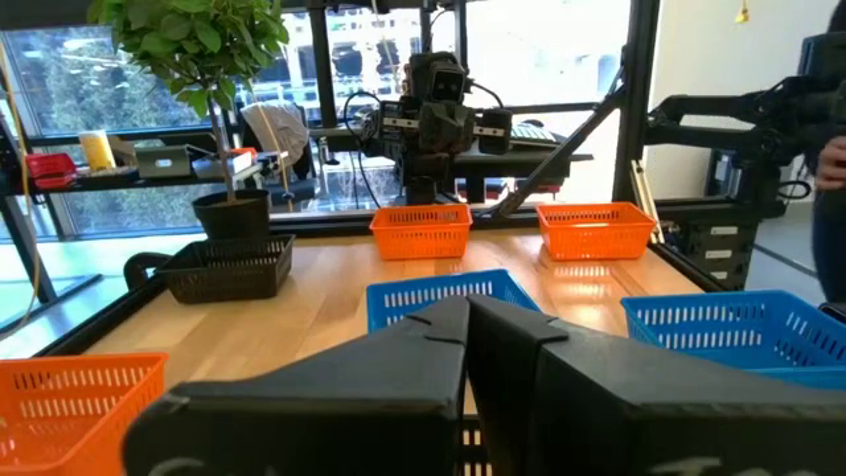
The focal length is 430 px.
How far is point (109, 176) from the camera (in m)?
1.97
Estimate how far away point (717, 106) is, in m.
0.73
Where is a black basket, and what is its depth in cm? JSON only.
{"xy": [228, 270], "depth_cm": 56.0}
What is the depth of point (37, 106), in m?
3.07
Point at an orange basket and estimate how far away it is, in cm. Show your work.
Location: (418, 232)
Edges: (374, 233), (468, 230)
Size in pixels = sqrt((468 - 374)^2 + (233 - 230)^2) = 94 px
Real size ≈ 14.7 cm
Depth = focal length * real size / size in pixels = 430 * 14.7 / 94 = 67.2 cm
